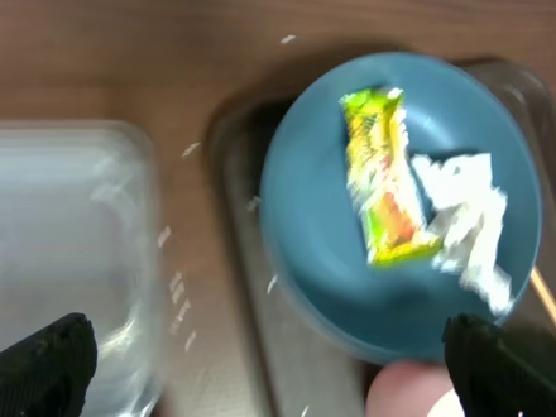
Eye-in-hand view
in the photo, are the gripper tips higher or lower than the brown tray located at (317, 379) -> Higher
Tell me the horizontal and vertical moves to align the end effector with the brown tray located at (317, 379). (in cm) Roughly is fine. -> Right 4 centimetres, down 18 centimetres
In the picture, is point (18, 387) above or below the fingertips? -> Below
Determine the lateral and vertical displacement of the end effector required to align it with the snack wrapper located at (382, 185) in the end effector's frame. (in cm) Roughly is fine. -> Right 8 centimetres, down 6 centimetres
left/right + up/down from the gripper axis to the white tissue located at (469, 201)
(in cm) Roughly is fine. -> Right 15 centimetres, down 7 centimetres
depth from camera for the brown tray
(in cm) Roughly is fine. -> 29 centimetres
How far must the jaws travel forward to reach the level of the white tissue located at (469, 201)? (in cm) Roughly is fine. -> 20 centimetres
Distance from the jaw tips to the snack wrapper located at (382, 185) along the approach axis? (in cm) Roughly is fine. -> 20 centimetres
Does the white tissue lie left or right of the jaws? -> Right
